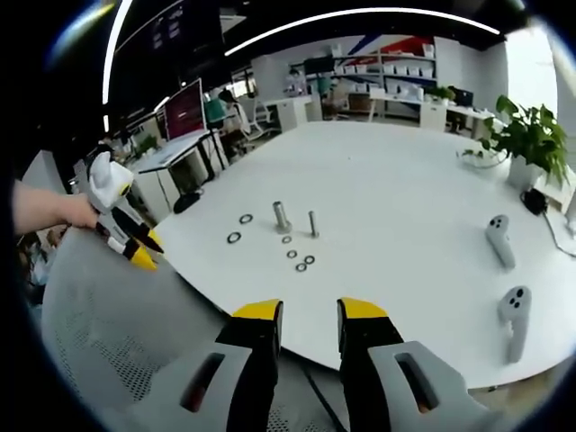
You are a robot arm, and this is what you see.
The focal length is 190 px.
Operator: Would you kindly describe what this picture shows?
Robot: A wide-angle view from a gripper with yellow-tipped fingers shows a white table holding bolts, small rings, two white handheld controllers and a potted plant, with another gripper held by a hand on the left and an office in the background.
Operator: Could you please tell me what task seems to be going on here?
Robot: Handling or sorting small hardware parts.
Operator: distance the white worktop near x=405, y=180 and the point at x=403, y=78
I need it in m. Roughly is fine. Number only.
Robot: 5.0
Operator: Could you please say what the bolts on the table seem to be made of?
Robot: They seem to be made of metal.
